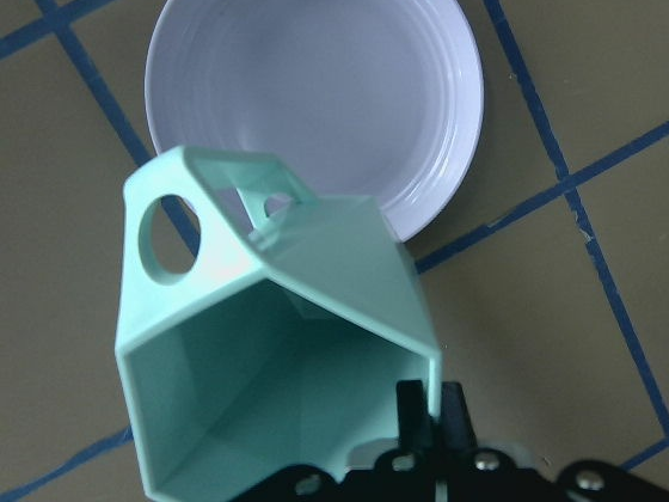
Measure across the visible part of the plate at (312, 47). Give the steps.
Actual span ~ 19.2 cm
Edges: (166, 5), (480, 118)
Apparent span = sqrt((480 - 166)**2 + (118 - 5)**2) = 334 px
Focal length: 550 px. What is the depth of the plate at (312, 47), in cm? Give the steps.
Depth = focal length * actual span / apparent span = 550 * 19.2 / 334 = 31.6 cm
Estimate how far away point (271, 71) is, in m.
0.336
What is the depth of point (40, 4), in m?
0.313
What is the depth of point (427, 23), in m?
0.333
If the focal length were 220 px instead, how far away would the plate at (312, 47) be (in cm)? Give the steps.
Depth = focal length * actual span / apparent span = 220 * 19.2 / 334 = 12.6 cm
